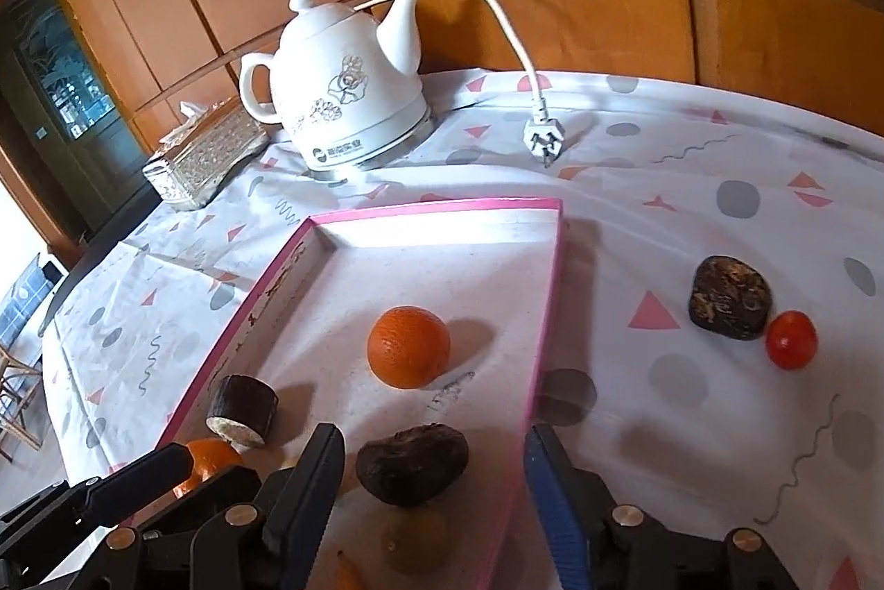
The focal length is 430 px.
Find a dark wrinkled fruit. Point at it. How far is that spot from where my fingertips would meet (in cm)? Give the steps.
Where the fingertips would meet: pixel (435, 436), depth ≈ 12.9 cm
Dark wrinkled fruit: pixel (409, 468), depth ≈ 14.7 cm
Forward = object depth − fingertip depth = 14.7 − 12.9 = 1.8 cm
Right of the fingertips ≈ -0.9 cm
Down from the fingertips ≈ 1.7 cm
Distance = √(forward² + right² + down²) = √(1.8² + (-0.9)² + 1.7²) = 2.6 cm
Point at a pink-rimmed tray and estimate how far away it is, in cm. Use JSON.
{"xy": [478, 264], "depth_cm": 25.0}
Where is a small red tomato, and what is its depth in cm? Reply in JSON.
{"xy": [790, 336], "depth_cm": 14.4}
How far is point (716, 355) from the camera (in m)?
0.170
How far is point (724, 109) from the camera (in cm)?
27.9
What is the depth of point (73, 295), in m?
0.527
